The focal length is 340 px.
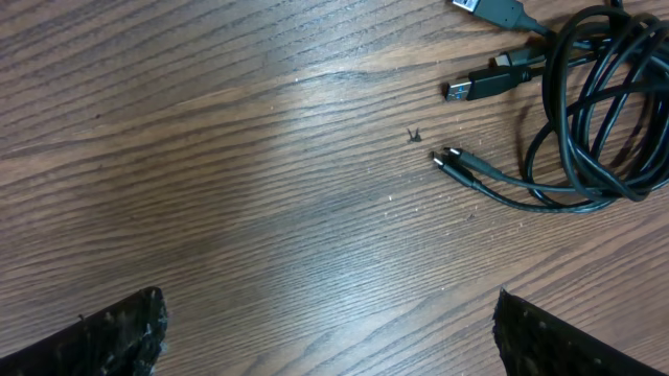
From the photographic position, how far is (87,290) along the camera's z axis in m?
0.189

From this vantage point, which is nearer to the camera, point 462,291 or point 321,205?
point 321,205

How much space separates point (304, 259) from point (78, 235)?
0.123m

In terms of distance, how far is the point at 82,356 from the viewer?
6.4cm

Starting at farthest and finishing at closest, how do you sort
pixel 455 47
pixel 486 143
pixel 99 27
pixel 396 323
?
pixel 396 323 → pixel 486 143 → pixel 455 47 → pixel 99 27

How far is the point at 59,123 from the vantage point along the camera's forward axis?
0.536 ft

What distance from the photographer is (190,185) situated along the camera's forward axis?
0.183 m

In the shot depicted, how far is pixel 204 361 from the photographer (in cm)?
21.6

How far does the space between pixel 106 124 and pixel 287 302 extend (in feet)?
0.465

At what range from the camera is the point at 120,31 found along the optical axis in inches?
6.19

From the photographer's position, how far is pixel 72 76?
15.9 cm

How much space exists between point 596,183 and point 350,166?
0.465 feet

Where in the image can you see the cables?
(601, 115)

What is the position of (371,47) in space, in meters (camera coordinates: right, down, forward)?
(0.019, -0.075, 0.180)

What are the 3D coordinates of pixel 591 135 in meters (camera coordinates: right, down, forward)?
(0.168, -0.035, 0.221)

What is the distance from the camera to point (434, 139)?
0.660 feet

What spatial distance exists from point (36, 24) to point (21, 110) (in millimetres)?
40

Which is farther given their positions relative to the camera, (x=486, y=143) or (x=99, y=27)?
(x=486, y=143)
